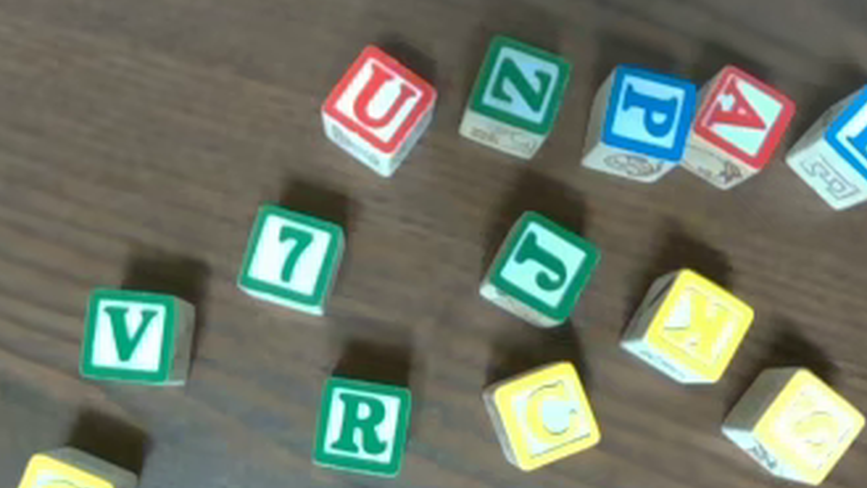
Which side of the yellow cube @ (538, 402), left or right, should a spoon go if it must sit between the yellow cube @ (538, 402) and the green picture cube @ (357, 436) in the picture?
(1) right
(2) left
(2)

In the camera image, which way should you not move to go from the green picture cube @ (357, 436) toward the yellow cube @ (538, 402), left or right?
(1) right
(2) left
(2)

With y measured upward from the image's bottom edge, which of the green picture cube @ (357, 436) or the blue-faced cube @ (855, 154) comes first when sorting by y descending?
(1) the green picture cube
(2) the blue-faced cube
(2)

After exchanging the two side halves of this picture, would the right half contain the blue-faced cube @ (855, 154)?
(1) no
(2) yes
(1)

